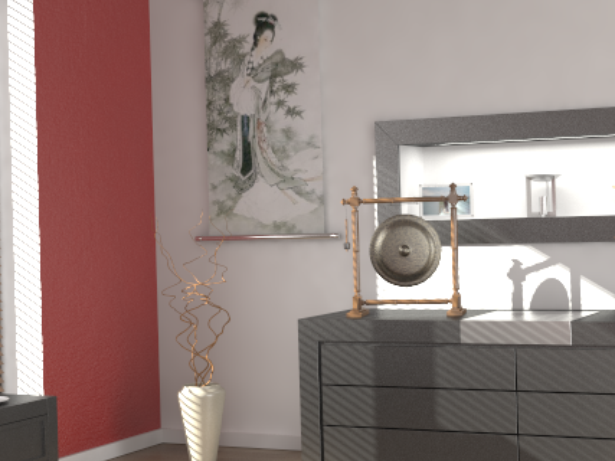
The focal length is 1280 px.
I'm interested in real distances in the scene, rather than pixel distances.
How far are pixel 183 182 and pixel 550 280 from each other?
1.72 metres

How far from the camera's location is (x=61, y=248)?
5.17 metres

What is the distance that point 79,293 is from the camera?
527 cm

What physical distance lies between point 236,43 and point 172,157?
0.60 metres

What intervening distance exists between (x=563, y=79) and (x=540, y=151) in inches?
15.9

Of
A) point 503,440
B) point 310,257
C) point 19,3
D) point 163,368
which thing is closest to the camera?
point 503,440

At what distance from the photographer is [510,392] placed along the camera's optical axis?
443cm

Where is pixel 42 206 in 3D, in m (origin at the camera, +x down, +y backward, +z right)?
(-0.09, -5.07, -1.04)

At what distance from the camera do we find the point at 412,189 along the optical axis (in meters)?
5.32

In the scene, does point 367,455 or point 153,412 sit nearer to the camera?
point 367,455

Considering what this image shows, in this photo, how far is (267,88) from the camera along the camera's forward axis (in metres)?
5.46

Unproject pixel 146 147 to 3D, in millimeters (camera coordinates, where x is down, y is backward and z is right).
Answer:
(-369, -5710, -715)

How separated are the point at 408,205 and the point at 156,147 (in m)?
1.22

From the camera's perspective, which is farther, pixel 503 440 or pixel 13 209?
pixel 13 209

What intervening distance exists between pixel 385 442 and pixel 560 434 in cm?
66

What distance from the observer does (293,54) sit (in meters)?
5.40

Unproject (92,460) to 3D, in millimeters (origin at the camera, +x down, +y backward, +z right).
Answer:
(939, -5296, -875)

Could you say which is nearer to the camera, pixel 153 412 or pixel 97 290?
pixel 97 290

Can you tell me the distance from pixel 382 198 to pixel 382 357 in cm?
83

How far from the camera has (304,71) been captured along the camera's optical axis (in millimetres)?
5376

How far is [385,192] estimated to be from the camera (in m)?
5.22

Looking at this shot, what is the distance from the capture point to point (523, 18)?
4.95 metres

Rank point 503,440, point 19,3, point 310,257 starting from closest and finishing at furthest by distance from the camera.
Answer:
1. point 503,440
2. point 19,3
3. point 310,257
